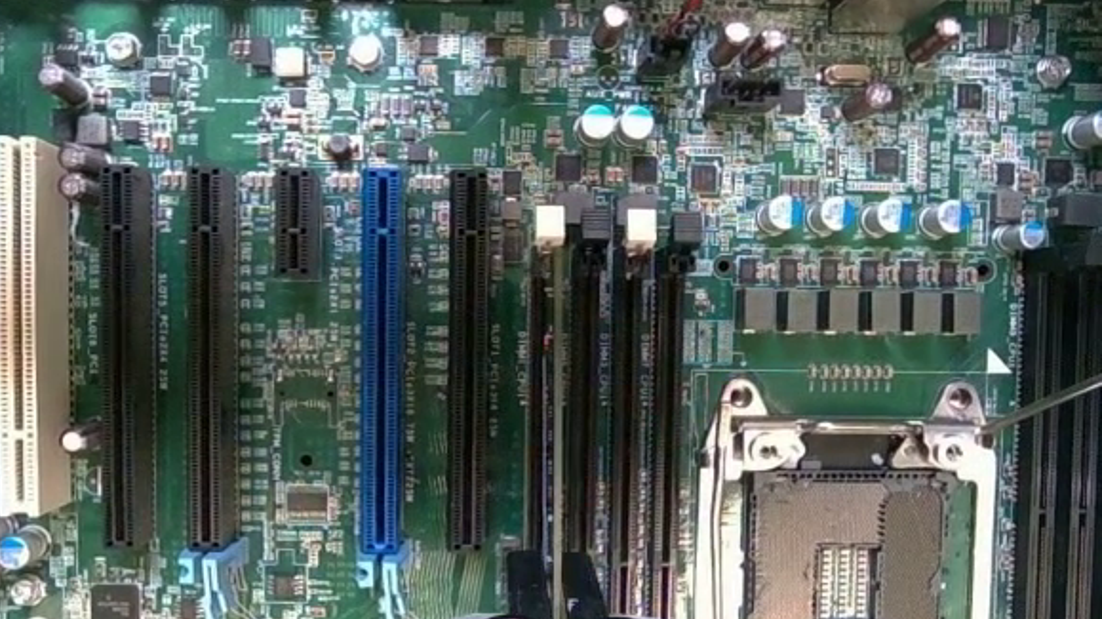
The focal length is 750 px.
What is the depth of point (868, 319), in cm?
18.1
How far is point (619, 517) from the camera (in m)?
0.18
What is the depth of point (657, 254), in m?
0.18
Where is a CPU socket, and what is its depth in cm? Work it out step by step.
Position in the image: (847, 564)
Endpoints: (697, 544), (994, 549)
Apparent size = √((994 - 697)² + (549 - 544)²) = 297 px
Real size ≈ 7.7 cm
Distance from the camera = focal length · real size / apparent size = 750 · 7.7 / 297 = 19.4 cm
